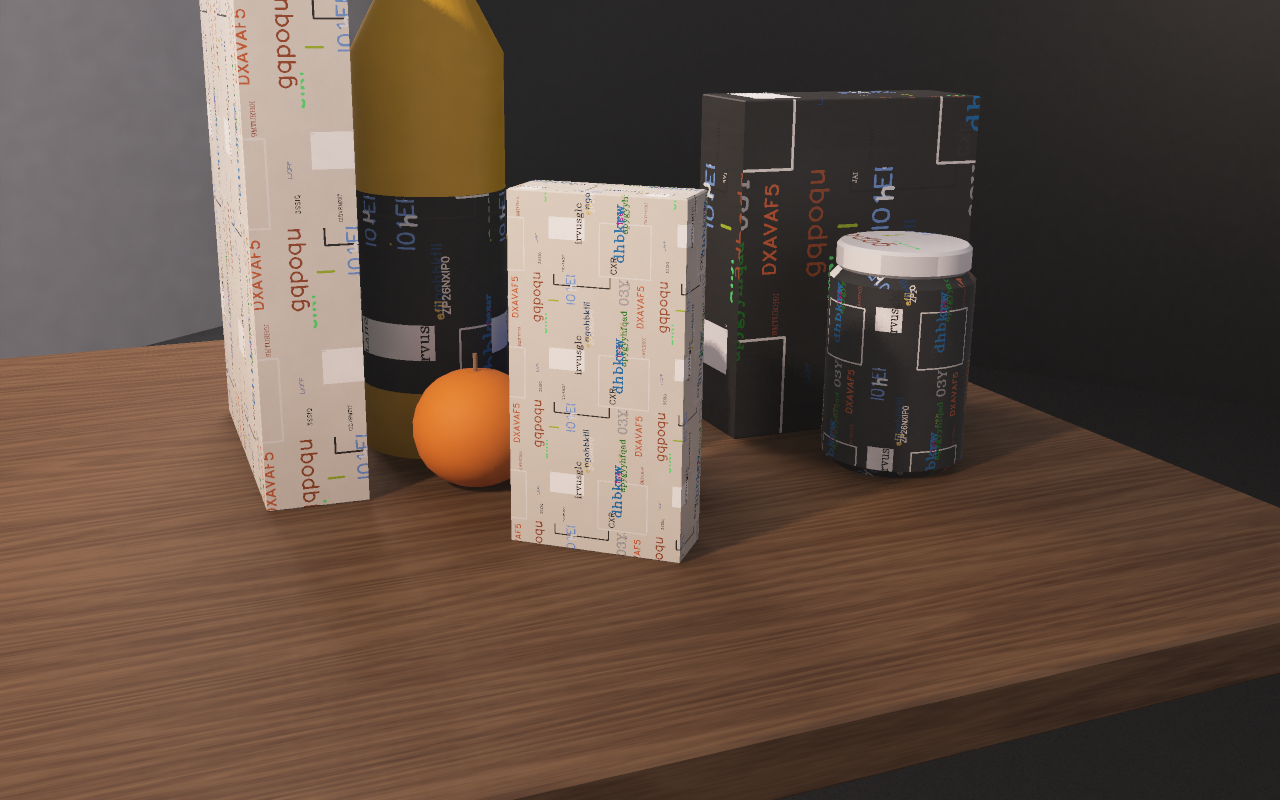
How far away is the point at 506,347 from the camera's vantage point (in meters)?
0.850

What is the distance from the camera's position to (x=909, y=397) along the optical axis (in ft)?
2.580

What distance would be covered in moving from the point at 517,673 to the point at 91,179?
13.418 feet

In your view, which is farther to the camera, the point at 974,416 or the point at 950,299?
the point at 974,416

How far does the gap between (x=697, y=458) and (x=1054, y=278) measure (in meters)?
3.749

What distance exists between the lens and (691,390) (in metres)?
0.670

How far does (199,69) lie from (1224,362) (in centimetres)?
330.0

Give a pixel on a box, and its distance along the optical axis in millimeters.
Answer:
[795,219], 847 millimeters

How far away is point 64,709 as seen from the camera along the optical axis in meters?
0.538

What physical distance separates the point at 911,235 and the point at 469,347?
26.8cm

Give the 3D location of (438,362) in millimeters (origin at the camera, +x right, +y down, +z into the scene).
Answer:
(-117, -22, 812)

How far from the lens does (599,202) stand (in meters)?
0.645

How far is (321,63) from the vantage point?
0.690 m

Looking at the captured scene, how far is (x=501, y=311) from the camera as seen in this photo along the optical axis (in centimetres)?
83.5

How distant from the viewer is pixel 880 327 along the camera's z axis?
779mm

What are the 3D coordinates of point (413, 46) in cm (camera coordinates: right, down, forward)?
(-12.4, -19.3, 76.4)

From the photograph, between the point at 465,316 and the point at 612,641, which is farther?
the point at 465,316

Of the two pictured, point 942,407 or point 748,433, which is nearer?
point 942,407
